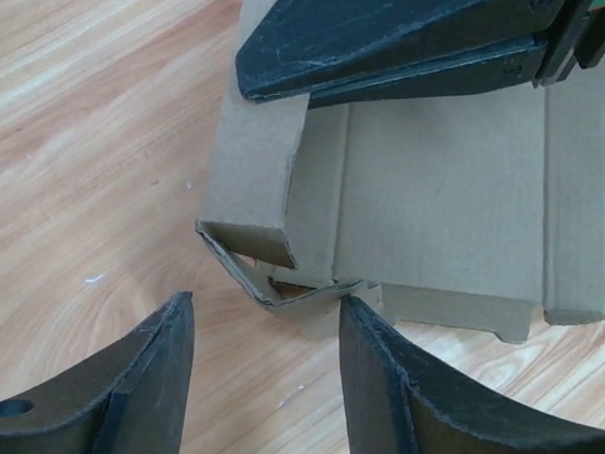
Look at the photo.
d_depth(pixel (154, 225), pixel (371, 80))	0.069 m
pixel (364, 432) camera range	0.109 m
pixel (374, 213) depth (from camera)	0.222 m
